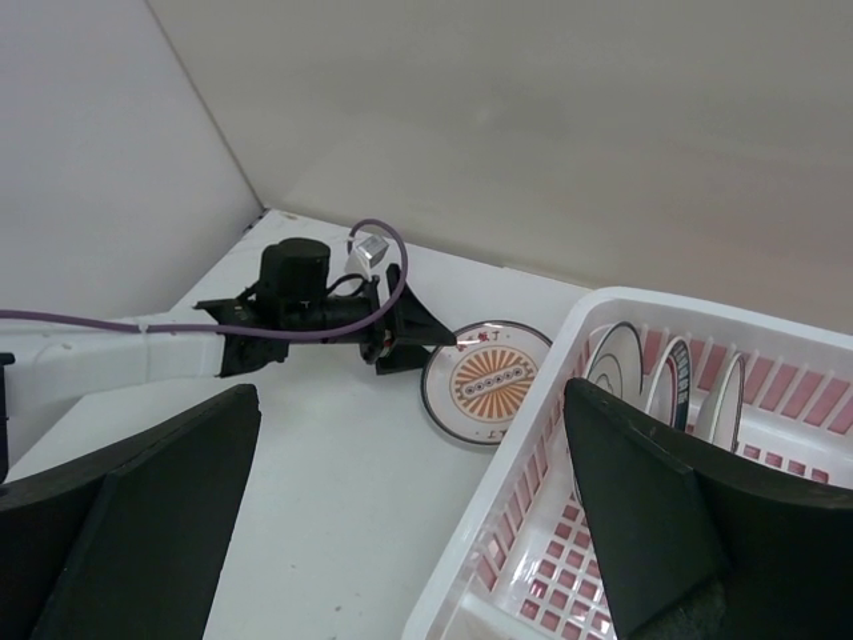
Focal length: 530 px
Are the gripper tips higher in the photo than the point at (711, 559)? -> Yes.
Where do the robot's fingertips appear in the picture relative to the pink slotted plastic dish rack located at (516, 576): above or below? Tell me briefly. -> The robot's fingertips appear above the pink slotted plastic dish rack located at (516, 576) in the picture.
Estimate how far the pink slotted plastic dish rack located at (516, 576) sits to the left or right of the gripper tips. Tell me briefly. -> Best guess: 8.9 cm right.
